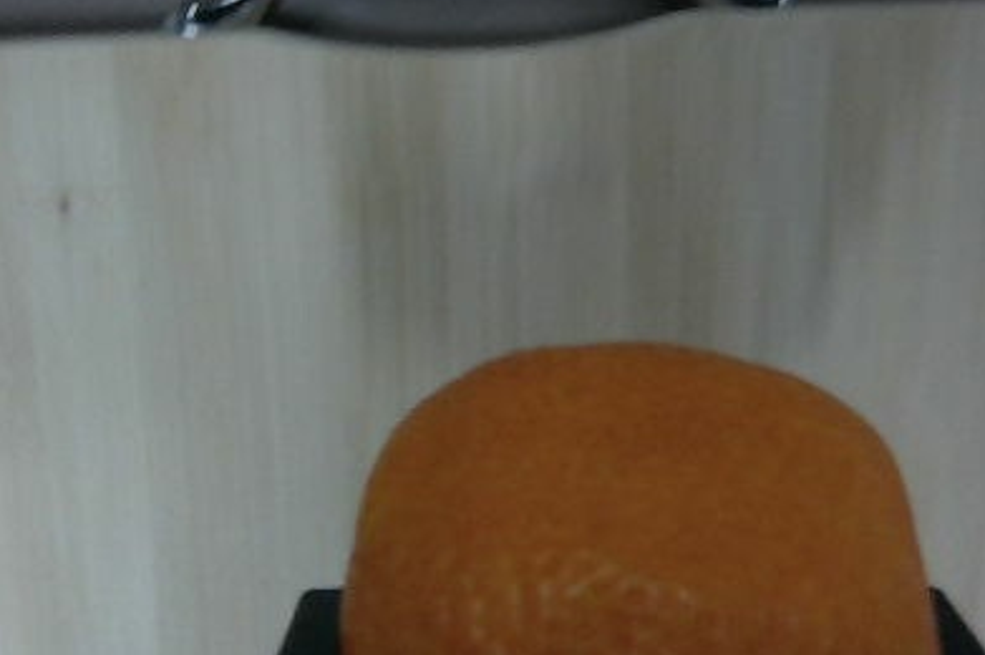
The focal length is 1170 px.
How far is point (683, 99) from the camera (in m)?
0.229
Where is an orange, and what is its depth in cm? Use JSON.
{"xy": [636, 600], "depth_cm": 13.4}
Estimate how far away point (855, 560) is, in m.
0.142
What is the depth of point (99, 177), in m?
0.225
